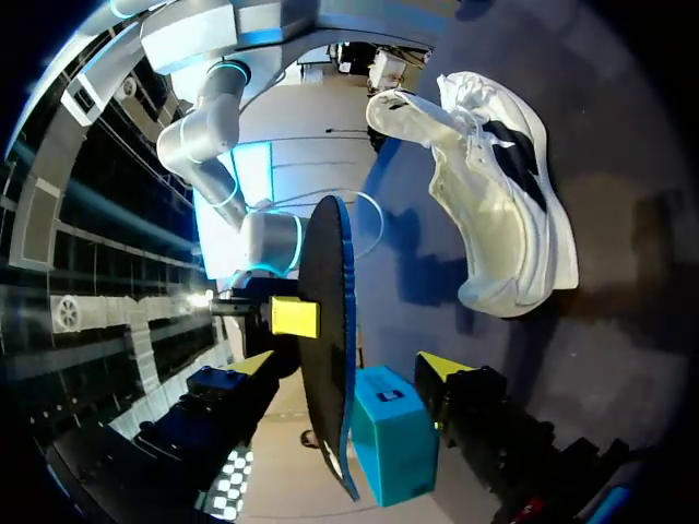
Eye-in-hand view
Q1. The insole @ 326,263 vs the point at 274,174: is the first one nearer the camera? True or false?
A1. True

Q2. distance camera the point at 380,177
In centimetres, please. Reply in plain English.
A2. From where the picture was taken, the point at 380,177 is about 64.0 cm away.

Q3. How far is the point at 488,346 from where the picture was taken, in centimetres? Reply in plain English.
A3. Looking through the camera, the point at 488,346 is about 26.9 cm away.

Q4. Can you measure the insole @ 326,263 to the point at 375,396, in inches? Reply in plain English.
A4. In the real scene, the insole @ 326,263 and the point at 375,396 are separated by 18.9 in, point to point.

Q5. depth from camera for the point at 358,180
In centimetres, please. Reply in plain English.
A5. Looking through the camera, the point at 358,180 is about 232.1 cm away.

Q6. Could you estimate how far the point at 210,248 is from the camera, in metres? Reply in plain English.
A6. Along the camera's viewing axis, the point at 210,248 is 1.611 m out.

